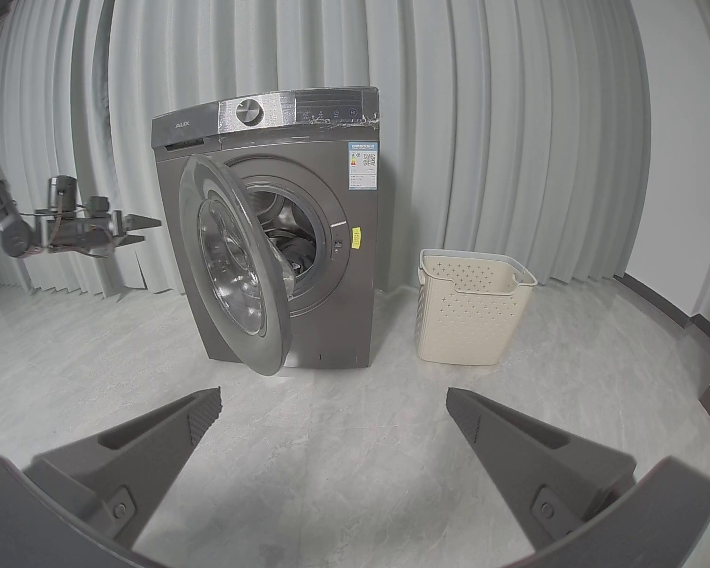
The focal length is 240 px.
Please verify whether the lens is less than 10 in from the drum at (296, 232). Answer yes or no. no
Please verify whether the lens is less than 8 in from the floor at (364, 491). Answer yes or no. no
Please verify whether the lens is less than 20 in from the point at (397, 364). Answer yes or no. no
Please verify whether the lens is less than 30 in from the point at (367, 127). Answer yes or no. yes
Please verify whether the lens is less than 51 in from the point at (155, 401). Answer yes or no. yes
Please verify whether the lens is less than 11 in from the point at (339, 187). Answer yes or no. no
